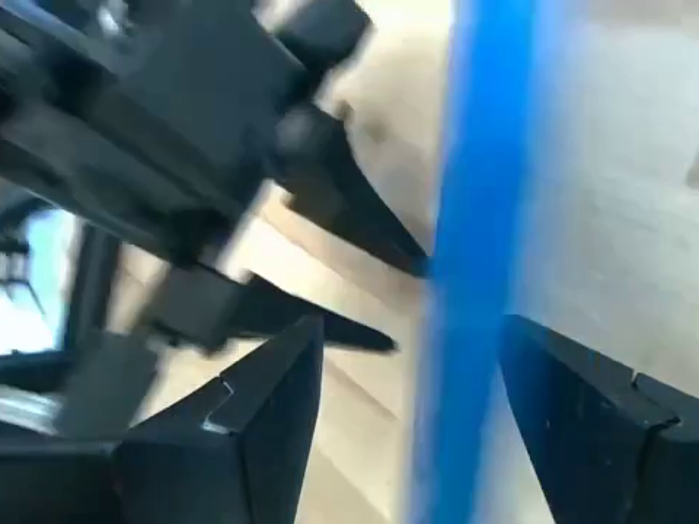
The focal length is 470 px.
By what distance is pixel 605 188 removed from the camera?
158mm

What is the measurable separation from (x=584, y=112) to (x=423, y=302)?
101 millimetres

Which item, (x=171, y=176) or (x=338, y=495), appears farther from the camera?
(x=338, y=495)

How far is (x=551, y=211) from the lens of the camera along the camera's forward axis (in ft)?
0.56

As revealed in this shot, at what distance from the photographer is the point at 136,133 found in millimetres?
146

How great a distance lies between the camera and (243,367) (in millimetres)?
80

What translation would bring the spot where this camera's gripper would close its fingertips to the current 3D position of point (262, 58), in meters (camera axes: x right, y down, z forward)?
(-0.043, -0.081, 0.039)

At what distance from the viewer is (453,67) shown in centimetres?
20.6

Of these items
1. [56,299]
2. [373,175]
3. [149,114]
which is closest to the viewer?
[149,114]

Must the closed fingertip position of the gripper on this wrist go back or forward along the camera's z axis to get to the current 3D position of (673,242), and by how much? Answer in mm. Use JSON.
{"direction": "forward", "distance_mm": 35}

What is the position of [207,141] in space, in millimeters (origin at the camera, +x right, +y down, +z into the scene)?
(-44, -37, 150)

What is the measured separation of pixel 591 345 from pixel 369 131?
0.480 feet

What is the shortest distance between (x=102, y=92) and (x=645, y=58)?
0.549 ft

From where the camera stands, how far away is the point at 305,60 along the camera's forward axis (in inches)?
7.40

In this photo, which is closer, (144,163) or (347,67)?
(144,163)

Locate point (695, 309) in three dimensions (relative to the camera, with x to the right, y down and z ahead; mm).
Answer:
(106, 15, 138)

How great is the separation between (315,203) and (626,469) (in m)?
0.17

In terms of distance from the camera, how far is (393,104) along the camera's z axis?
231 mm

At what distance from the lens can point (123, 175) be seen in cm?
15.9

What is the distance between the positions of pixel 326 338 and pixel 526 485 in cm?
9.6

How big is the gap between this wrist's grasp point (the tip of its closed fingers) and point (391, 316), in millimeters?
119

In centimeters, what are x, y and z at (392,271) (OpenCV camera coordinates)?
(2.1, 0.5, 22.9)

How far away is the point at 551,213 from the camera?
0.564ft

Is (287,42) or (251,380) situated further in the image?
(287,42)

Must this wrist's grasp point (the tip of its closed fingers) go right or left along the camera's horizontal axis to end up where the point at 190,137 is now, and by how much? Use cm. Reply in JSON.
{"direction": "left", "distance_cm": 6.5}

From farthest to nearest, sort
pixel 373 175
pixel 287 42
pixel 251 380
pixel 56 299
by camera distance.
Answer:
pixel 56 299
pixel 373 175
pixel 287 42
pixel 251 380

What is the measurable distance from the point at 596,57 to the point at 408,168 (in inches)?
3.52
